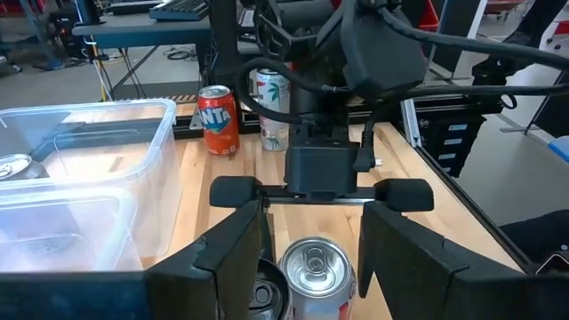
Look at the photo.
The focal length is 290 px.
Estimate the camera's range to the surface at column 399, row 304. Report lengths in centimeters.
The camera is 7.9 cm from the surface at column 399, row 304.

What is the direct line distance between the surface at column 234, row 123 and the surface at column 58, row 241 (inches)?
12.6 in or so.

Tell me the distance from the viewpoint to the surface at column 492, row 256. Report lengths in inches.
Depth: 14.4 in.

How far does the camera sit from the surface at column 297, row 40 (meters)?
Maybe 0.225 m.

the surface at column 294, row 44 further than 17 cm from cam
yes

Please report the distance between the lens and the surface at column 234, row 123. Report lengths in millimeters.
That's 535 mm.

